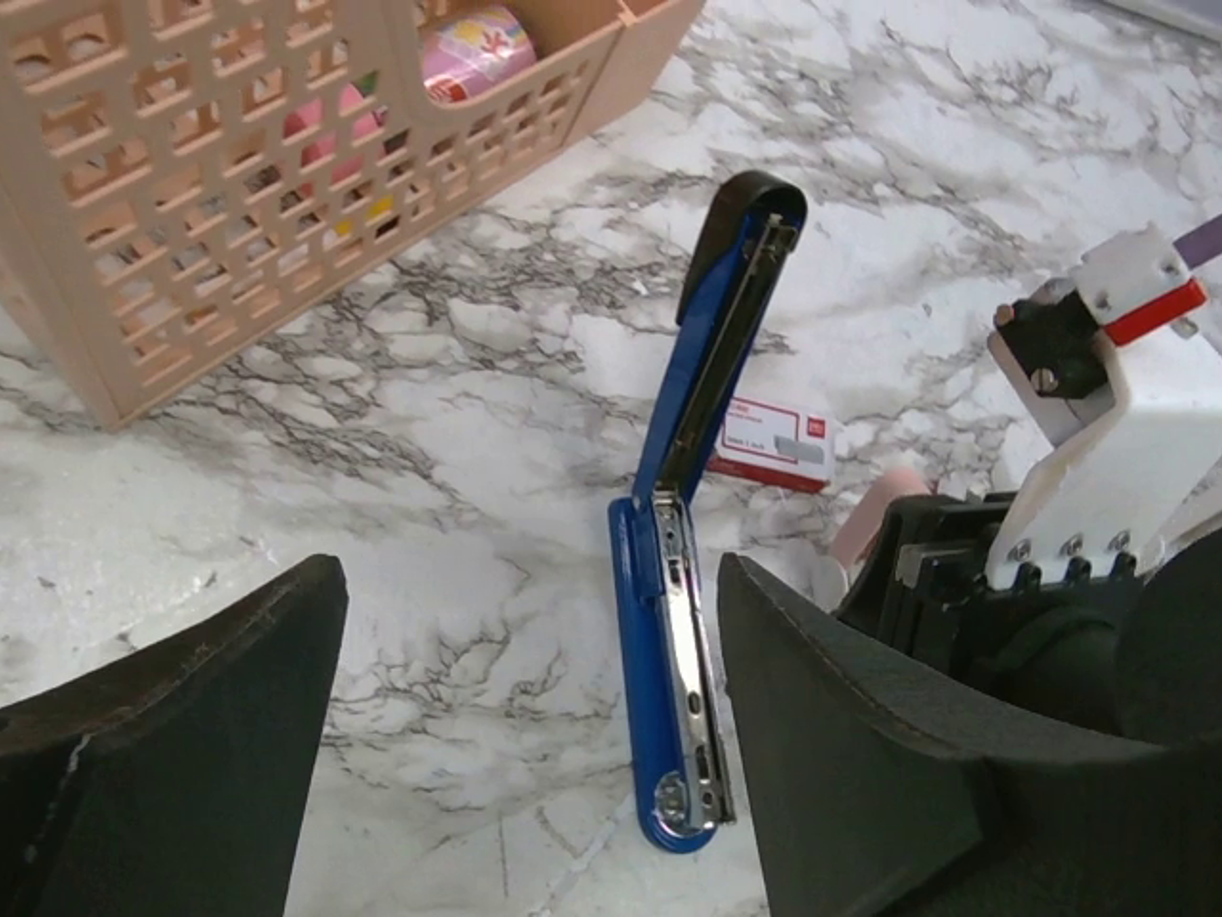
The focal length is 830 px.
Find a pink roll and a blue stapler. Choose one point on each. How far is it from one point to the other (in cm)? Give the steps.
Pink roll: at (480, 52), depth ≈ 36.1 cm
Blue stapler: at (760, 209), depth ≈ 28.1 cm
Difference across the image ≈ 14.1 cm
Depth difference = 36.1 − 28.1 = 8.0 cm
Distance = √(difference across the image² + depth difference²) = √(14.1² + 8.0²) = 16.2 cm
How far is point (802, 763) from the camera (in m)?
0.096
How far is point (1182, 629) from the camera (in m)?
0.116
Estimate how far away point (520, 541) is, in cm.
36.3
